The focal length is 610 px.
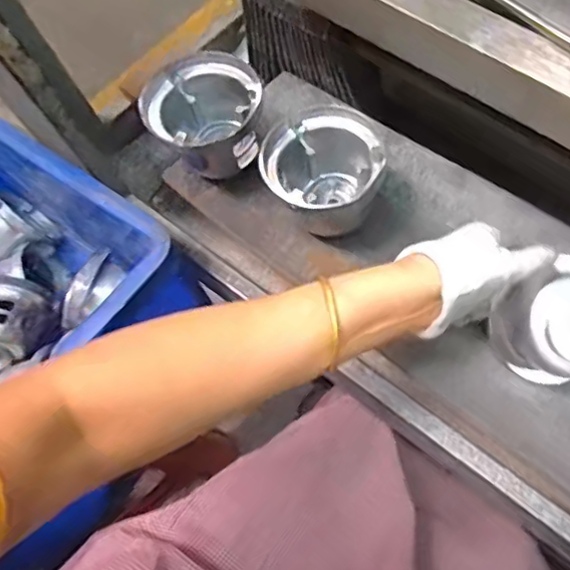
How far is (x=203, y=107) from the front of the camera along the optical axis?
534 millimetres

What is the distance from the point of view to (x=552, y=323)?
36.1 centimetres

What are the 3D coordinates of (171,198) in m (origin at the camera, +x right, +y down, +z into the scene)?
(-0.117, -0.097, 0.696)

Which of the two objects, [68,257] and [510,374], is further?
[68,257]

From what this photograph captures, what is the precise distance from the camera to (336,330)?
1.183 ft

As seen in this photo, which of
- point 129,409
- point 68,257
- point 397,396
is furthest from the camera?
point 68,257

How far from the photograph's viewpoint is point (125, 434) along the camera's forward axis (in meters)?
0.335

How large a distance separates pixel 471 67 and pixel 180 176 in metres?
0.283

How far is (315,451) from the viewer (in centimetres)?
60.3

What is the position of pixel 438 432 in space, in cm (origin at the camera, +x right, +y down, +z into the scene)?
(12.6, 11.9, 48.8)

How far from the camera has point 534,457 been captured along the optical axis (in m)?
0.436

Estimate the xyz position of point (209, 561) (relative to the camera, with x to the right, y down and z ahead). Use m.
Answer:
(-0.056, 0.225, 0.540)

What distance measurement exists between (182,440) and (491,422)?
0.754 ft

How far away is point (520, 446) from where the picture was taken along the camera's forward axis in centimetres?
44.1

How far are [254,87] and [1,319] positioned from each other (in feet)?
1.392

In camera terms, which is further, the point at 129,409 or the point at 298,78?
the point at 298,78

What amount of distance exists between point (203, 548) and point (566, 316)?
361 mm

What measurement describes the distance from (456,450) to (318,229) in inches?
8.25

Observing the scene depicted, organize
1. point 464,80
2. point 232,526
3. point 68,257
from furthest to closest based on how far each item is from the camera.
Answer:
point 68,257
point 232,526
point 464,80

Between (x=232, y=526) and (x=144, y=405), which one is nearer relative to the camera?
(x=144, y=405)

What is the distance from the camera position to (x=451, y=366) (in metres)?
0.454

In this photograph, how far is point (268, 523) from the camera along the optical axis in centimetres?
56.1

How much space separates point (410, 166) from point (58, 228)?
516 millimetres
